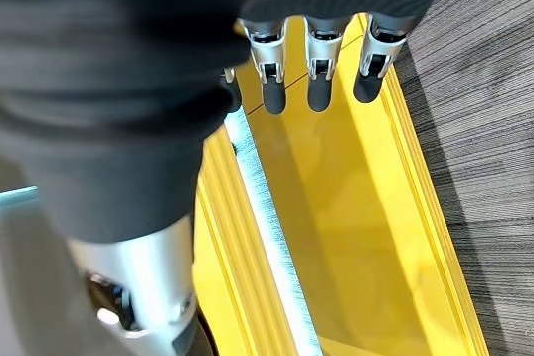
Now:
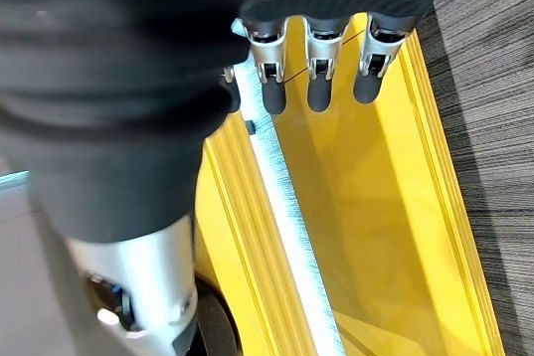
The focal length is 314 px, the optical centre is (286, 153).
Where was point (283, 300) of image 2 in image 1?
[270, 310]
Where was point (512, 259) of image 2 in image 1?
[492, 270]
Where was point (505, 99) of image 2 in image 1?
[474, 114]
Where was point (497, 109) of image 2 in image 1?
[467, 124]
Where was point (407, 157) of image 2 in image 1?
[386, 170]
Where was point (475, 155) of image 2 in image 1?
[450, 169]
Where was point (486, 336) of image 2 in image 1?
[474, 349]
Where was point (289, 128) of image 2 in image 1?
[272, 152]
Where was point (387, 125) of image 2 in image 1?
[366, 140]
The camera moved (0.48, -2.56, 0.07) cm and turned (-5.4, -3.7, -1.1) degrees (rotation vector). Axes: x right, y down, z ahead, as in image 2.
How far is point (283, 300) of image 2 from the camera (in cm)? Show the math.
In image 1: (270, 310)
Lens distortion: small
Without the rotation = (270, 310) rotated by (5.4, 3.7, 1.1) degrees = (288, 274)
Shift in y = 274 − 300 = -26 px
Pixels from centre = 274 − 153 = 121 px
Depth = (focal length × move down − pixels from centre × move ahead) ÷ shift = (314 × (-2.56) − 121 × 0.07) ÷ (-26) = (-803.84 − 8.47) ÷ (-26) = -812.31 ÷ (-26) = 31.2 cm
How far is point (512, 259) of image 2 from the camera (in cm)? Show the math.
In image 1: (492, 270)
Lens distortion: small
Without the rotation = (492, 270) rotated by (5.4, 3.7, 1.1) degrees = (513, 246)
Shift in y = 246 − 259 = -13 px
Pixels from centre = 246 − 153 = 93 px
Depth = (focal length × move down − pixels from centre × move ahead) ÷ shift = (314 × (-2.56) − 93 × 0.07) ÷ (-13) = (-803.84 − 6.51) ÷ (-13) = -810.35 ÷ (-13) = 62.3 cm
